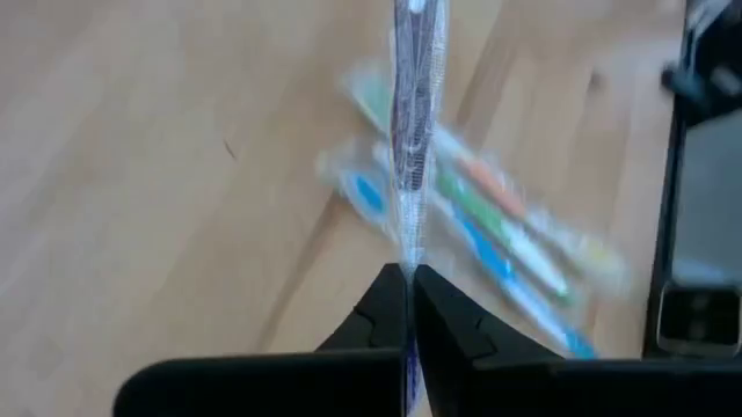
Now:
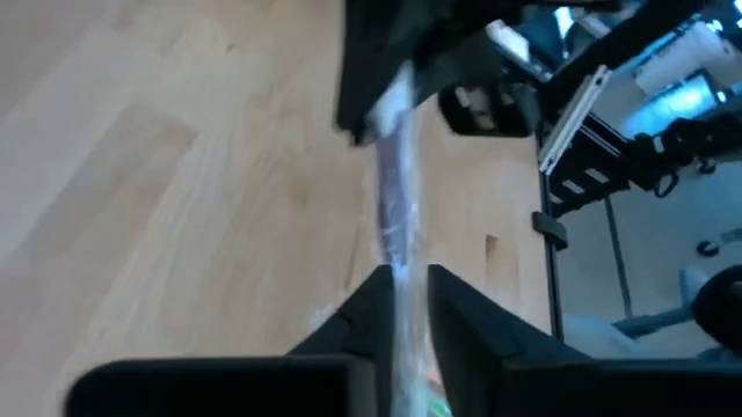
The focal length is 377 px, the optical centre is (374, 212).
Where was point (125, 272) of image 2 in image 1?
out of view
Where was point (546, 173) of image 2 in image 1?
[695, 32]
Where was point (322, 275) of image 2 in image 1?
[373, 45]
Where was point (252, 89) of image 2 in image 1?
out of view
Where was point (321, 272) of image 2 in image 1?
[372, 42]
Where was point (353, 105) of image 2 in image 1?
moved
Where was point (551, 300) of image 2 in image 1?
[668, 170]
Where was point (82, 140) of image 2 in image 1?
out of view
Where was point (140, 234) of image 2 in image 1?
out of view
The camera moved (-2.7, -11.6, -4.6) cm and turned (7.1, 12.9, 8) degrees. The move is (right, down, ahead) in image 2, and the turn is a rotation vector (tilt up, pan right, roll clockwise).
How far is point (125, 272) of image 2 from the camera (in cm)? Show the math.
Same point in image 1: out of view, so can't triangulate
Estimated depth ≈ 21.7 cm
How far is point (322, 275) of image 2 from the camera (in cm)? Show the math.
Same point in image 1: (373, 45)
Lens distortion: small
Without the rotation = (373, 45) rotated by (-7.1, -12.9, -8) degrees = (269, 101)
Parallax in y = 101 − 275 = -174 px
Pixels from centre = 101 − 212 = -111 px
Depth = (focal length × move down − pixels from centre × move ahead) ÷ parallax = (377 × (-11.6) − (-111) × (-4.6)) ÷ (-174) = (-4373.2 − 510.6) ÷ (-174) = -4883.8 ÷ (-174) = 28.1 cm
